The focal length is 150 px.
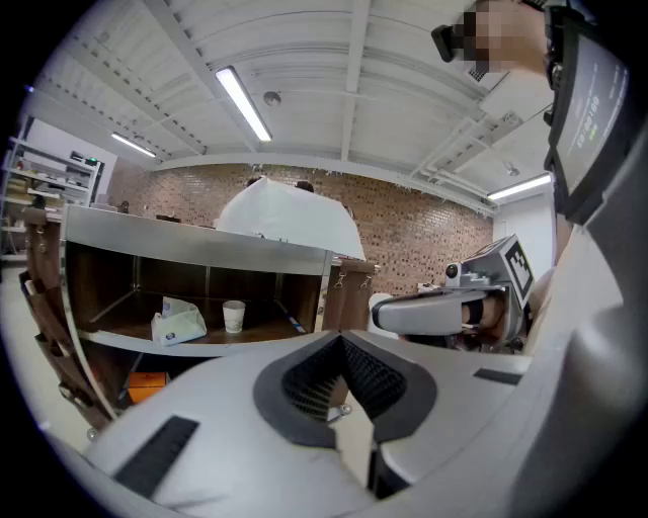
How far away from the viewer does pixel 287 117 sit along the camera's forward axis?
1.575m

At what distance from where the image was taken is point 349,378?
0.298 feet

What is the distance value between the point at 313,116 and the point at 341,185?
1.115 m

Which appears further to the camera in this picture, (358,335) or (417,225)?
(417,225)

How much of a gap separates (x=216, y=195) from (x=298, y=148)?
1582 millimetres

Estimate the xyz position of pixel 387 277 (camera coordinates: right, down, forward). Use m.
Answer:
(1.020, 0.382, 2.575)

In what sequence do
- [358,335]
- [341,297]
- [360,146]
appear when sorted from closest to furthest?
[358,335]
[341,297]
[360,146]

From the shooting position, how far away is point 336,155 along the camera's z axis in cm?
231.0

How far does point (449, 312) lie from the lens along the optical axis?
0.113 metres

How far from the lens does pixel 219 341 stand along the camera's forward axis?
14.14 inches

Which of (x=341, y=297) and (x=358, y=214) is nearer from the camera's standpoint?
(x=341, y=297)

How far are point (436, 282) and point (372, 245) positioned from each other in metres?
1.647

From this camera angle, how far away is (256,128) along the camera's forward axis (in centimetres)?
140.0

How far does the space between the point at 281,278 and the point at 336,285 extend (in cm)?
37.0

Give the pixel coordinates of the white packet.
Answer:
(177, 322)

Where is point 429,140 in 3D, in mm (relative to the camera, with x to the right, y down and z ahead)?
(1384, -1606, 1567)

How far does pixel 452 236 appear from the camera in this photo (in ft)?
8.792

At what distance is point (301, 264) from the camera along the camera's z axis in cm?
43.0

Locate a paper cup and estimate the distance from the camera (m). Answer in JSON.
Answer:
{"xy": [234, 316], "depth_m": 0.425}
